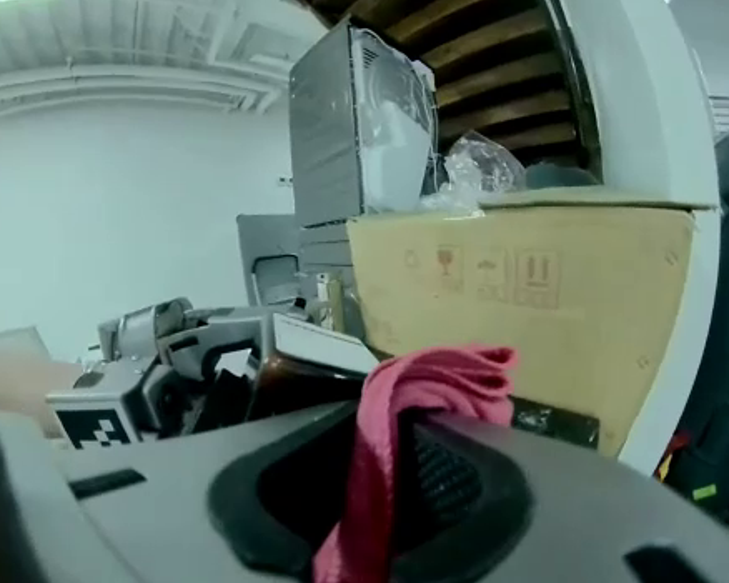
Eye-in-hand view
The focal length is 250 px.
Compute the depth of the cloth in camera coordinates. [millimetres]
102 millimeters.

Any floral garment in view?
No.

